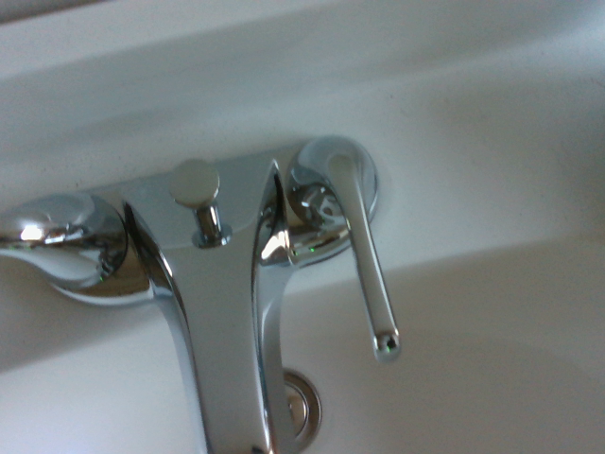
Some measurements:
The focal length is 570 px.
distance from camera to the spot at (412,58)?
28.0 centimeters from the camera.
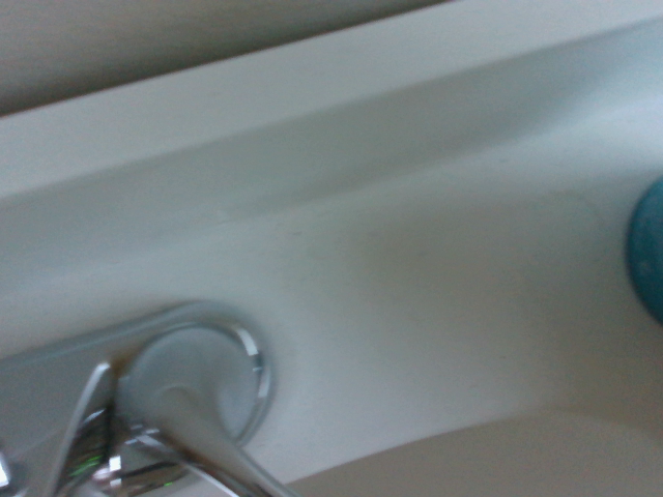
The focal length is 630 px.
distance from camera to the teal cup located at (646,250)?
22.7 centimeters from the camera.
